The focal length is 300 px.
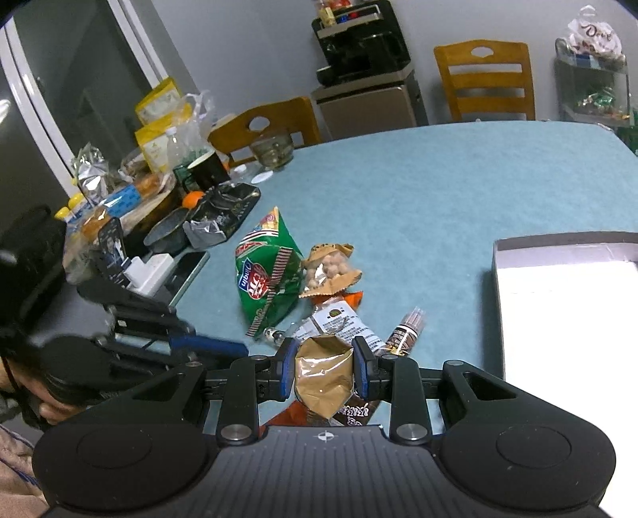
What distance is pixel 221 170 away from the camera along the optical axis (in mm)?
670

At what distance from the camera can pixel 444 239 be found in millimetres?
323

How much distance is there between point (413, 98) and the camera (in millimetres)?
1041

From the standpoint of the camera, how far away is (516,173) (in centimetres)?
35.8

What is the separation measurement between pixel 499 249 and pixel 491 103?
1.130 m

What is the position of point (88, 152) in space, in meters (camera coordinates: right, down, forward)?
(-0.817, -0.410, 0.695)

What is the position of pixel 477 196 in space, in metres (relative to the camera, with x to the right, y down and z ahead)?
(0.202, -0.104, 0.354)

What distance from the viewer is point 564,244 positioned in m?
0.211

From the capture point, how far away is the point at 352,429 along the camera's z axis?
0.189 ft

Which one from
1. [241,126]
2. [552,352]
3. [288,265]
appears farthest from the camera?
[241,126]

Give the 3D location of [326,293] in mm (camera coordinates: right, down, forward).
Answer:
(-2, 20, 284)

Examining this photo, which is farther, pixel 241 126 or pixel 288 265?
pixel 241 126

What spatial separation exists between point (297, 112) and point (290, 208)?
0.373 m

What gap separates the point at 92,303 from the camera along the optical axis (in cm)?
17.2

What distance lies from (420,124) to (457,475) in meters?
1.350

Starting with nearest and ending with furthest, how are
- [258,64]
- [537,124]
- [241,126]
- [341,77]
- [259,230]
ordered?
[259,230] < [537,124] < [241,126] < [341,77] < [258,64]

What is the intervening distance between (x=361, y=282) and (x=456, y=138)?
0.391 meters

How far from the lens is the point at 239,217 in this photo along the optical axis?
53.4 centimetres

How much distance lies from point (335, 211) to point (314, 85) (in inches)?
49.30

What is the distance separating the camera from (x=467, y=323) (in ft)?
0.782

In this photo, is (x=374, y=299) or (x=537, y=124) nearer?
(x=374, y=299)

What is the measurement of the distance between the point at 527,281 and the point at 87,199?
1.099 m

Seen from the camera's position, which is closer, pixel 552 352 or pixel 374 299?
pixel 552 352
